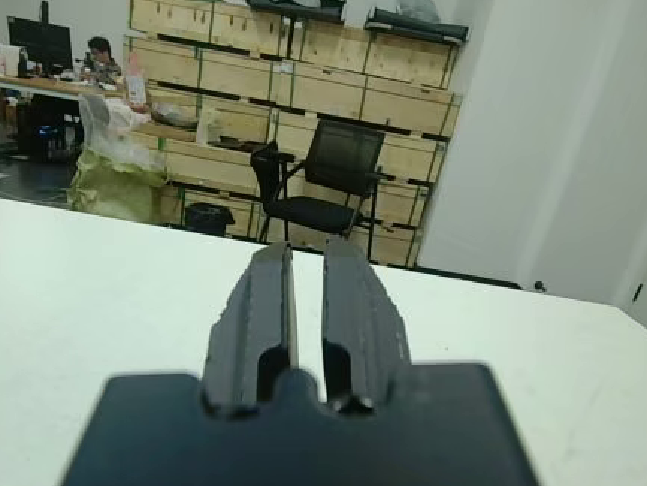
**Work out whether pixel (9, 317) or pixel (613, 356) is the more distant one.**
Pixel (613, 356).

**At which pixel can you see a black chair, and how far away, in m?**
(326, 178), 2.59 metres

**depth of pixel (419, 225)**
2.81 metres.

